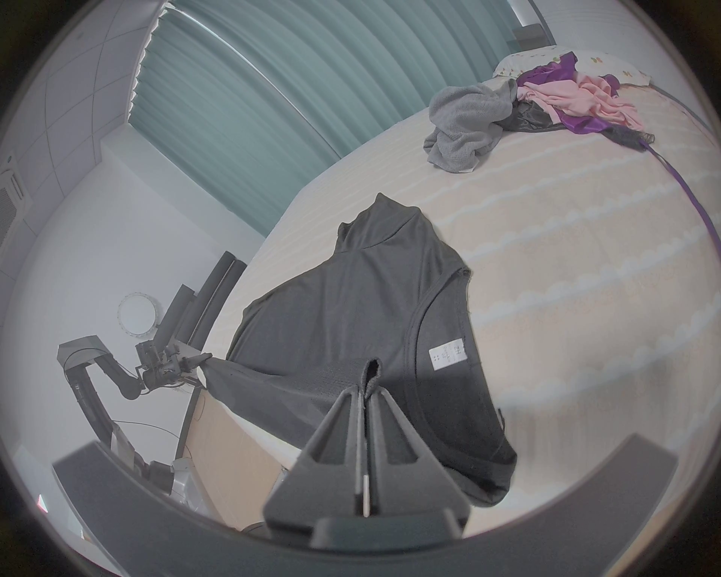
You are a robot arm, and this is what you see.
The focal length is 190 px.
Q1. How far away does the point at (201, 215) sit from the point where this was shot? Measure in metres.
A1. 1.922 m

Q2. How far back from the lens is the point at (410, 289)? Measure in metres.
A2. 0.225 m

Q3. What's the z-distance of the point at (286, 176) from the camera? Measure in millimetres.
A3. 1749 mm

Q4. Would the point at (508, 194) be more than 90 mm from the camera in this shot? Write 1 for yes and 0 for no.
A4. 1

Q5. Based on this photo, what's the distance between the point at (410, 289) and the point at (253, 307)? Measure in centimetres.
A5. 48.1 cm

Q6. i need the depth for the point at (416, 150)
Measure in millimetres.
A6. 468 mm

